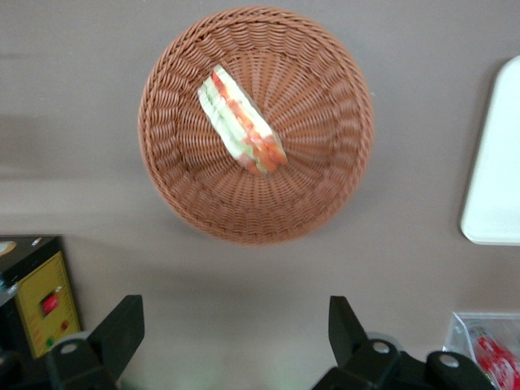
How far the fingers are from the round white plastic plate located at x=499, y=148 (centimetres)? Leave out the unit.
not in this picture
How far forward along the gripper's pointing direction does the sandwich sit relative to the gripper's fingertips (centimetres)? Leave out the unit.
18.9
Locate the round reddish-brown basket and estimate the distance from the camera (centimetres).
x=163, y=162, 41.9 centimetres
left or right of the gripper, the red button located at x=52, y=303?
left
